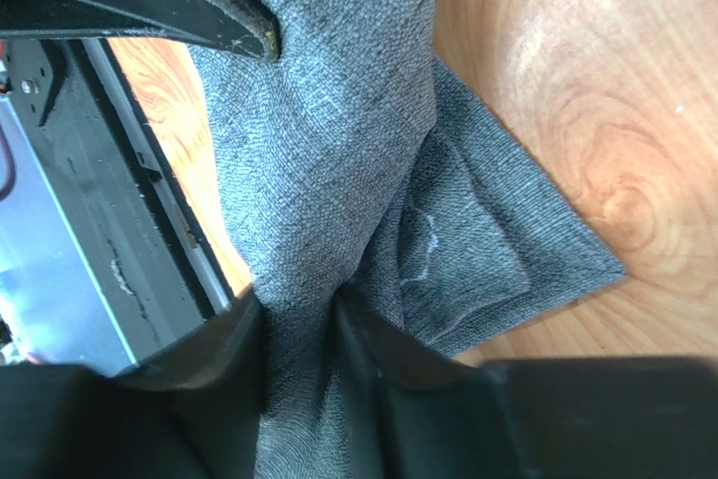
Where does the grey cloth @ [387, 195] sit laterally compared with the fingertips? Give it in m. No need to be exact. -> The side-to-side move that centers the gripper on the grey cloth @ [387, 195] is 0.02 m to the right.
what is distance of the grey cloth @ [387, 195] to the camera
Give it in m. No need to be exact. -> Looking through the camera, the grey cloth @ [387, 195] is about 0.12 m away.
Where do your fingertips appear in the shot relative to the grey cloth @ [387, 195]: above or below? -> In the shot, the fingertips are below the grey cloth @ [387, 195].
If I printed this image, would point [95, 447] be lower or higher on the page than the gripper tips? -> In the image, point [95, 447] appears lower than the gripper tips.
